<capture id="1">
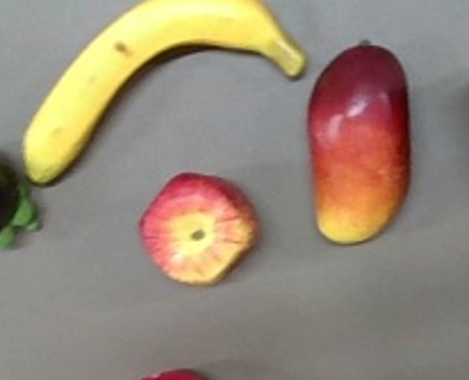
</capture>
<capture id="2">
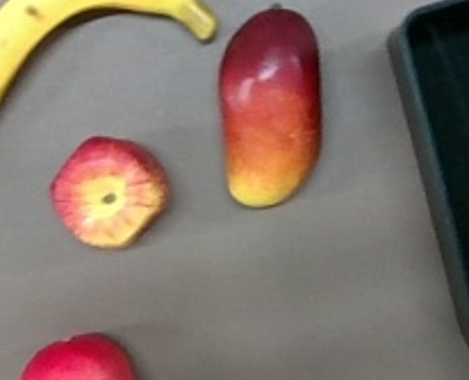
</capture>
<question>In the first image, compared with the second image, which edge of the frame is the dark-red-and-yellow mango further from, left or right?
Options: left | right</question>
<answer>left</answer>
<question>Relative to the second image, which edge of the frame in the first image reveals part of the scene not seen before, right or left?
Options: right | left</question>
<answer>left</answer>
